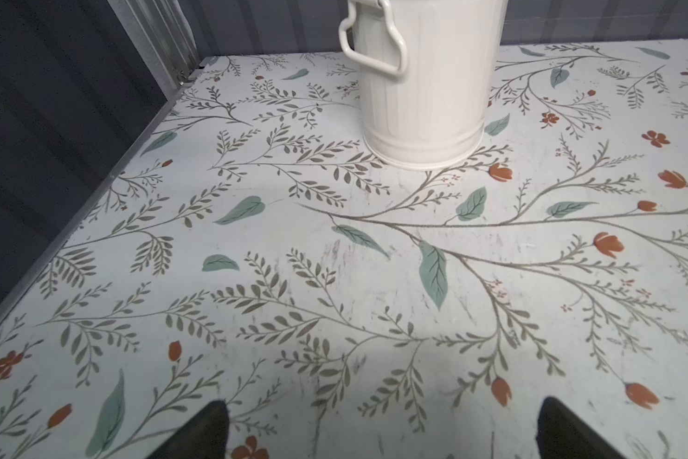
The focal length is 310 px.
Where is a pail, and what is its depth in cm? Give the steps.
Position in the image: (422, 71)
Opposite edges: (344, 54), (493, 67)
Apparent size = √((493 − 344)² + (67 − 54)²) = 150 px
Actual size ≈ 8.6 cm
Distance = focal length × actual size ÷ apparent size = 310 × 8.6 ÷ 150 = 17.8 cm
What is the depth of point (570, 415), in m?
0.08
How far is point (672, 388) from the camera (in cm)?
13.0
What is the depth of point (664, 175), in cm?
19.9
